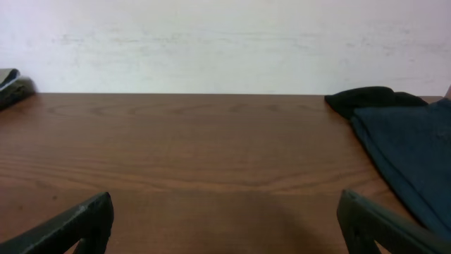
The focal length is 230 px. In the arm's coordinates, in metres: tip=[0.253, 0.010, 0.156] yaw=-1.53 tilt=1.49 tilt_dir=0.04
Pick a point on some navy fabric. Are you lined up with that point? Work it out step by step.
Navy fabric: at (403, 134)
Where the gripper would land, going straight down: below the picture
Error right in the picture: about 0.305 m
Error up in the picture: about 0.271 m
Picture right, in the arm's axes = (cos(yaw), sin(yaw)) = (cos(-1.53), sin(-1.53)) = (0.041, -0.999)
Picture up, in the arm's axes = (-sin(yaw), cos(yaw)) = (0.999, 0.041)
Move = error right * picture right + error up * picture up = 0.305 * (0.041, -0.999) + 0.271 * (0.999, 0.041) = (0.283, -0.294) m
Target = tip + move = (0.253, 0.010) + (0.283, -0.294) = (0.536, -0.284) m
Distance to move = sqrt(0.283^2 + (-0.294)^2) = 0.408 m
Lined up (within 0.02 m)? 0.408 >= 0.02, so no
